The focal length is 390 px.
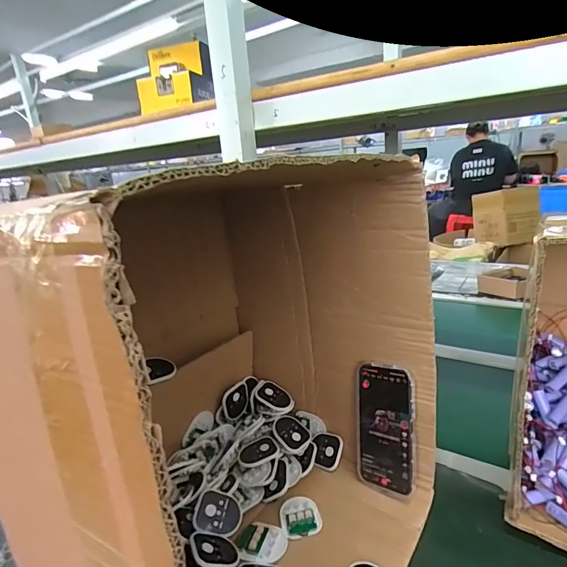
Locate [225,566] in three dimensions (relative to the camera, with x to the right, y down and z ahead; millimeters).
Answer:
(-64, 312, 430)

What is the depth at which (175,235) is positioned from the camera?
0.537 meters

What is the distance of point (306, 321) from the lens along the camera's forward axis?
59.8 cm

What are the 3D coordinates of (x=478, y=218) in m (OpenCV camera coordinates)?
(1.123, -0.377, 2.252)

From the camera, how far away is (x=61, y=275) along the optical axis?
161 mm

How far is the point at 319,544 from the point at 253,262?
38.6 centimetres

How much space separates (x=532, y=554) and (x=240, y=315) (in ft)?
1.573

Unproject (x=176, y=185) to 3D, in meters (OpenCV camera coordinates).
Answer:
(-0.143, -0.130, 0.523)

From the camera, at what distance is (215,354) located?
574 mm

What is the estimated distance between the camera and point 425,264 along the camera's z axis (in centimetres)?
44.7

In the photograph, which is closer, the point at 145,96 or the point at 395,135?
the point at 145,96

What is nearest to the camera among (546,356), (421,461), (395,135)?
(421,461)

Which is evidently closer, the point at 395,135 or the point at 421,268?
the point at 421,268

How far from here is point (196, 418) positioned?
573mm

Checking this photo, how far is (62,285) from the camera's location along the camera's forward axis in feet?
0.531

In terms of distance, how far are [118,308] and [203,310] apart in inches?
18.09

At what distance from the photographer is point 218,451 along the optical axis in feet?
1.885

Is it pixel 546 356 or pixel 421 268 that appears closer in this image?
pixel 421 268

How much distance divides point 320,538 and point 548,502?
271mm

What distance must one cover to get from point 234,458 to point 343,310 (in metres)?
0.264

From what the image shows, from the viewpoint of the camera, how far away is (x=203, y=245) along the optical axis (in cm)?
58.3

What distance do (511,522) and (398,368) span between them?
0.209 m

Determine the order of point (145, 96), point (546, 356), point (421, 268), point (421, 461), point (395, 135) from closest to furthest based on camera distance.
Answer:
point (421, 268) → point (421, 461) → point (546, 356) → point (145, 96) → point (395, 135)
